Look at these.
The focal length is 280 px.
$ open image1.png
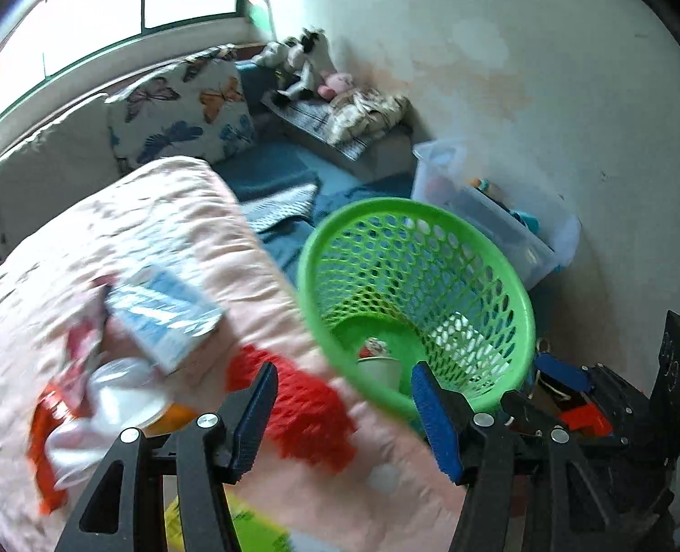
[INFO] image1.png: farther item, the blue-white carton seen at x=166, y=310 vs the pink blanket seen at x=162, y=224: The pink blanket.
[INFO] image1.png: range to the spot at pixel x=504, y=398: 15.2 centimeters.
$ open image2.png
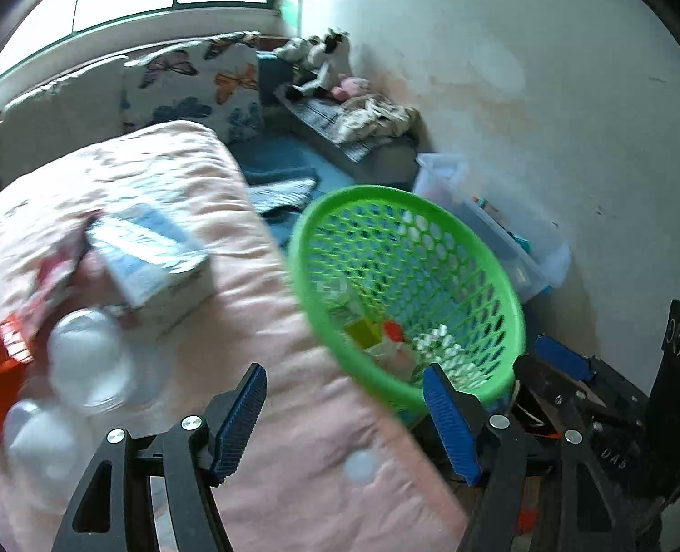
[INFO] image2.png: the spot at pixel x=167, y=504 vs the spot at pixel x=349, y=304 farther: The spot at pixel x=349, y=304.
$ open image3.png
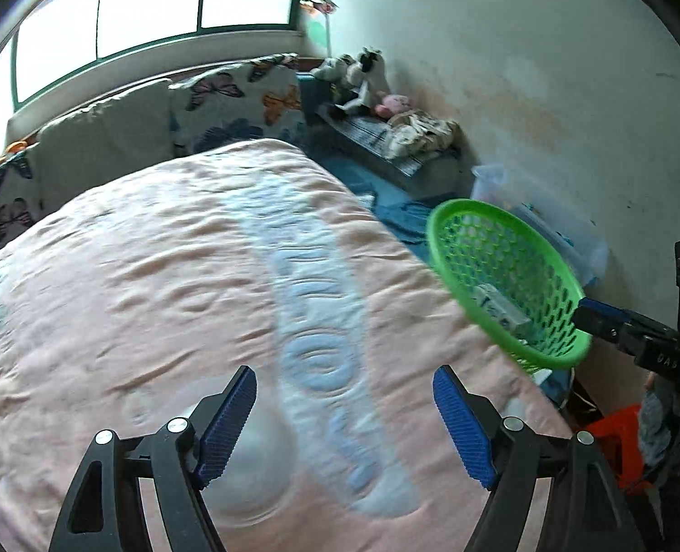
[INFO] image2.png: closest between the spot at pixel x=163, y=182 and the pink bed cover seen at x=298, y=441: The pink bed cover seen at x=298, y=441.
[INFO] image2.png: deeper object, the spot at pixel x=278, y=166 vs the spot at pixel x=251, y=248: The spot at pixel x=278, y=166.
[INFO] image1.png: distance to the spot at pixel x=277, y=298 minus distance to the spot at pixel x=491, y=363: -3.8 centimeters.
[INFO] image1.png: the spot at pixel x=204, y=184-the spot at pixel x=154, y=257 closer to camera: The spot at pixel x=154, y=257.
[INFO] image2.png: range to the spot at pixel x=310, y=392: 16.9 centimeters.
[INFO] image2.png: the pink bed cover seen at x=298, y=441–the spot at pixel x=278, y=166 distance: 92.7 centimeters.
